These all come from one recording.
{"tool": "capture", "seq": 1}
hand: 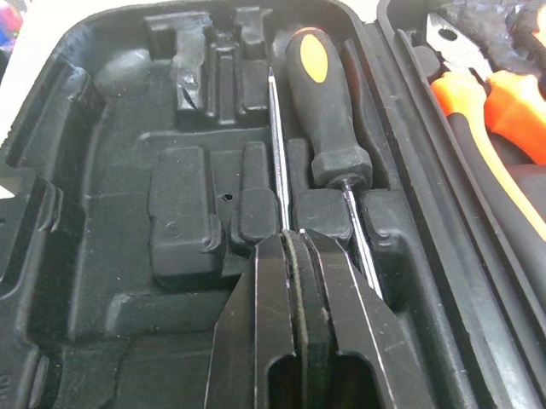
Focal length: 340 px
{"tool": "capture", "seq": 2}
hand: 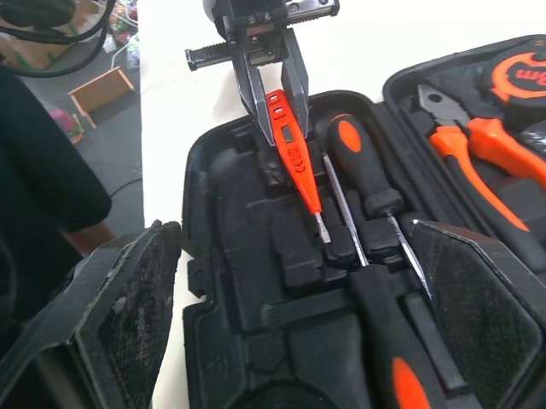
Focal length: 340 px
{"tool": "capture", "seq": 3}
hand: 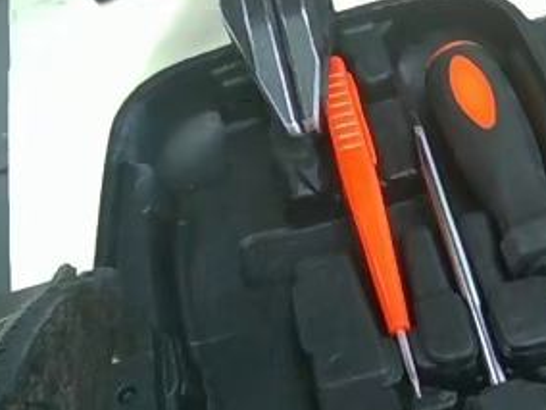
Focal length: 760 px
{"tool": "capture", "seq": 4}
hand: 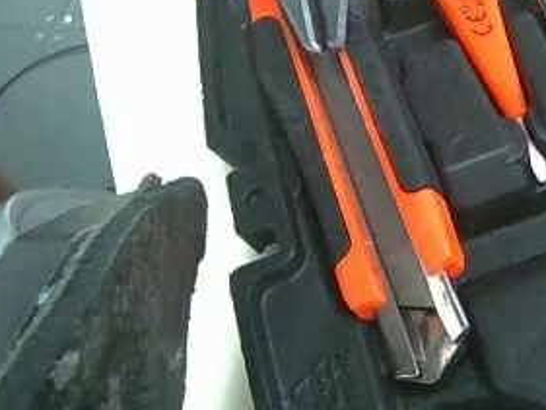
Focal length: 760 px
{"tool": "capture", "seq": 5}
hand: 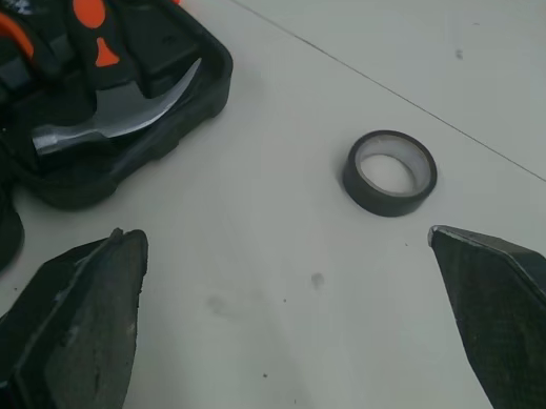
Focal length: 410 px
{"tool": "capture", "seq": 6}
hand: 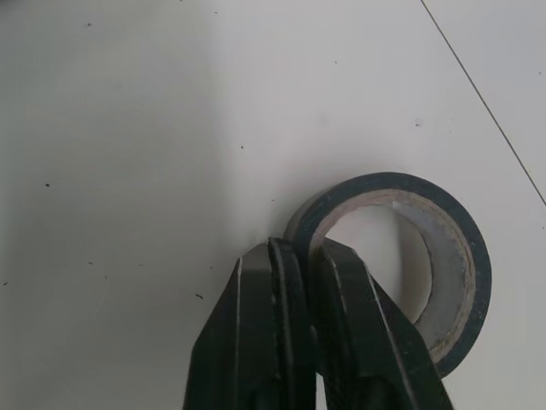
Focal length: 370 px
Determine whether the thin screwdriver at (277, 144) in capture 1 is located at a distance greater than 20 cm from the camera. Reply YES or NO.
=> NO
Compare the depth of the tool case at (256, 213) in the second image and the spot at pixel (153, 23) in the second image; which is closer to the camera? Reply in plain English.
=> Going with the tool case at (256, 213) in the second image.
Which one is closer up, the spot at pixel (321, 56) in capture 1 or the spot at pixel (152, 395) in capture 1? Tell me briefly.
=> The spot at pixel (152, 395) in capture 1.
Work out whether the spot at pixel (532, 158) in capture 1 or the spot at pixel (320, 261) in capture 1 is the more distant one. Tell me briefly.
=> The spot at pixel (532, 158) in capture 1, I'd say.
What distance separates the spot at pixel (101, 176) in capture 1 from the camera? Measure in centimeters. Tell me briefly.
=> Estimated at 14 cm.
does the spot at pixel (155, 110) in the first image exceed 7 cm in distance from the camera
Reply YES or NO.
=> YES
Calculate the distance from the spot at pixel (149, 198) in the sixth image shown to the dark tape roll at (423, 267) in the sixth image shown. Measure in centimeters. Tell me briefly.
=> About 8 cm.
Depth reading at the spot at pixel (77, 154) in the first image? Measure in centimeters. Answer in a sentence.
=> It's 14 cm away.
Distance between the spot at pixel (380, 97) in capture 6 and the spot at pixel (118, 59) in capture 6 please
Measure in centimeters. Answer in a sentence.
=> It's about 8 cm.
